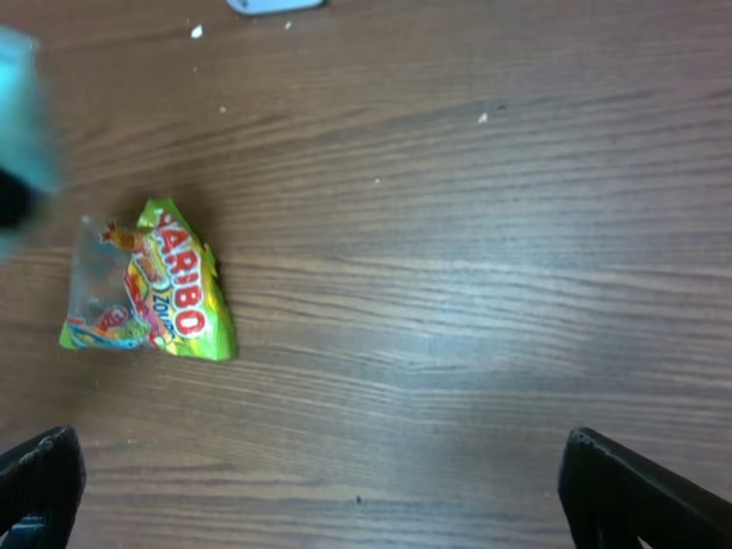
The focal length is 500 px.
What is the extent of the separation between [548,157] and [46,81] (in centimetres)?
48.5

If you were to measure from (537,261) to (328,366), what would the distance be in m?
0.164

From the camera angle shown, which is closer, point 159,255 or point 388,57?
point 159,255

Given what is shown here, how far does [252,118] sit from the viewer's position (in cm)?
41.3

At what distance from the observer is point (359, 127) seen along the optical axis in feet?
1.276

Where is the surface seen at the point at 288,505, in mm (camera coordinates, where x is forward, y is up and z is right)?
(358, -170, -57)

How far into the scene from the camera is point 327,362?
0.368m

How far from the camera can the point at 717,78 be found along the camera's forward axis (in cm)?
33.7

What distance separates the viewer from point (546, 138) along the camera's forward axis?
35.5 cm

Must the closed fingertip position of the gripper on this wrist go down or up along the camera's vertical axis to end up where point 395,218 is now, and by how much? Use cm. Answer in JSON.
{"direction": "up", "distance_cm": 7.6}

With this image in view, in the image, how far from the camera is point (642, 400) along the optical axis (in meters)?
0.320

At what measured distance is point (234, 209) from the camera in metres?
0.404

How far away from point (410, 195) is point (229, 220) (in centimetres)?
15.0

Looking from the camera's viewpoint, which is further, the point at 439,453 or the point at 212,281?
the point at 212,281

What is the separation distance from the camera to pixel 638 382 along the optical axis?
1.054 ft

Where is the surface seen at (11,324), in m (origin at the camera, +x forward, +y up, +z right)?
(0.442, -0.048, -0.341)

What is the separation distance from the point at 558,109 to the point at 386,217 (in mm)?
140

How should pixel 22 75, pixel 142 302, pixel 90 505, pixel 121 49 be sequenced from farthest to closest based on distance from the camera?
pixel 121 49, pixel 90 505, pixel 142 302, pixel 22 75

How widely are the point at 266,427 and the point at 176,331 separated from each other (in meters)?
0.100

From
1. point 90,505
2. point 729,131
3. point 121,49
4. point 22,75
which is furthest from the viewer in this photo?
point 121,49

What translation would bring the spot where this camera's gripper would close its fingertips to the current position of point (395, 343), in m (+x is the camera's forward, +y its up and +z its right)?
(0.264, -0.015, 0.030)

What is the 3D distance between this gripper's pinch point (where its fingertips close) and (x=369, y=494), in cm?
28.0

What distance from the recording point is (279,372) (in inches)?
14.74

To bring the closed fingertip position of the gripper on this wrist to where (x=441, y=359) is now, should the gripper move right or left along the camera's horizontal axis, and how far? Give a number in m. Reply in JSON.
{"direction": "right", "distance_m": 0.061}

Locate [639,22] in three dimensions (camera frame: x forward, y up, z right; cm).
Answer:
(35.3, 17.2, 18.5)

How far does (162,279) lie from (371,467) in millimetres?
207

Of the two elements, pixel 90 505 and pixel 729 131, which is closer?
pixel 729 131
